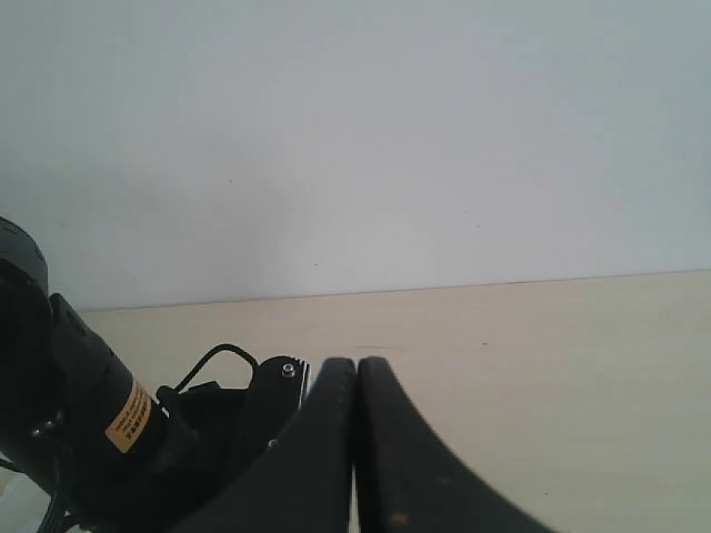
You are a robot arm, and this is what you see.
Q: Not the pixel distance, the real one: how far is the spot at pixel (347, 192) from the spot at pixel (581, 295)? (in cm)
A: Around 30 cm.
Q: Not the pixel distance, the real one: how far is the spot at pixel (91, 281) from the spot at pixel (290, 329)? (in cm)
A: Around 30 cm.
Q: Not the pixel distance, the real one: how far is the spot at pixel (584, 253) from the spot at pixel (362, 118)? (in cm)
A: Around 31 cm.
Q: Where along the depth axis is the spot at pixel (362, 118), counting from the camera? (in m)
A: Looks like 0.61 m.
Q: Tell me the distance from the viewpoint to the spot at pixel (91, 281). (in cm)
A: Maybe 74 cm.
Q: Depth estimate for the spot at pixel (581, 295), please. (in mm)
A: 636 mm or so.
